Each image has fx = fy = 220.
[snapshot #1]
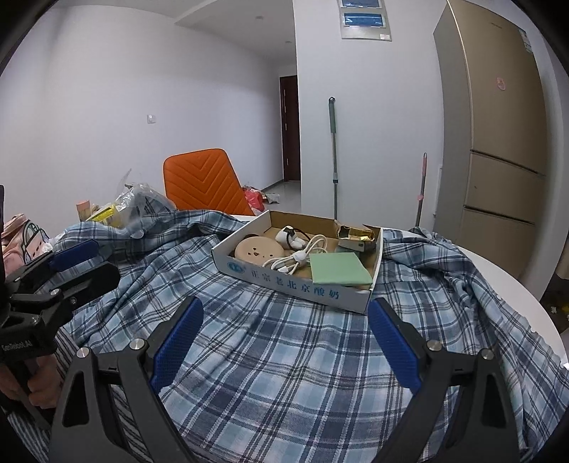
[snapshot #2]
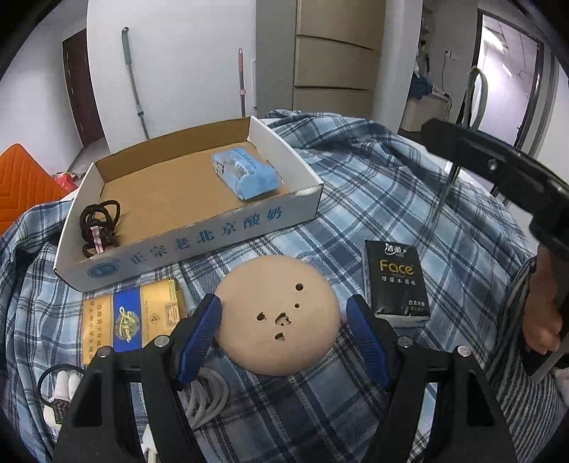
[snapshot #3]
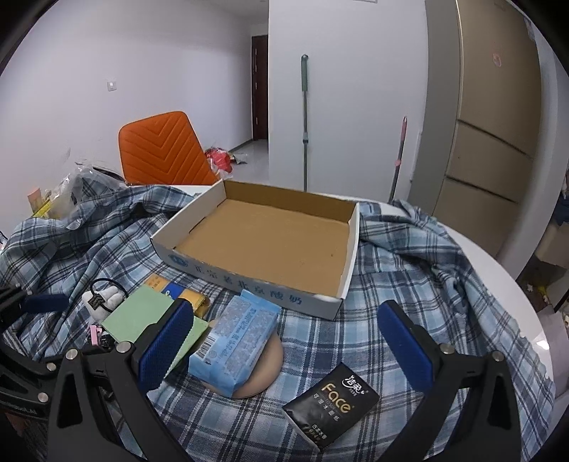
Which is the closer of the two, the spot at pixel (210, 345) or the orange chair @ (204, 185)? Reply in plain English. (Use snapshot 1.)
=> The spot at pixel (210, 345) is nearer.
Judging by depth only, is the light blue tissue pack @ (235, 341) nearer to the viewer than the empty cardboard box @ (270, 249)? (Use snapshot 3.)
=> yes
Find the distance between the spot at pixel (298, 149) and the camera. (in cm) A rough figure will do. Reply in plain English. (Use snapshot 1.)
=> The spot at pixel (298, 149) sits about 392 cm away.
